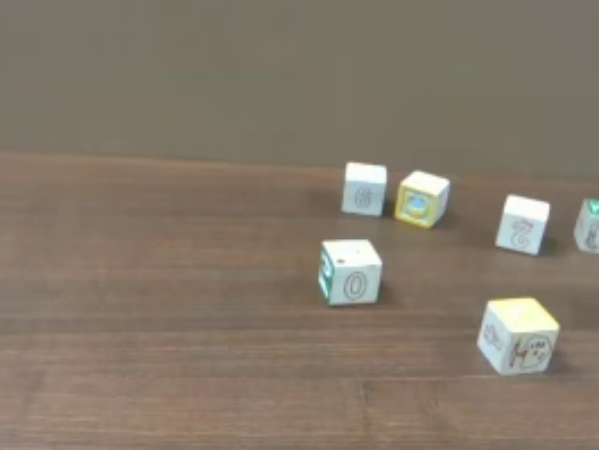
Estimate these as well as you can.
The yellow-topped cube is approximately 4.3 cm in width.
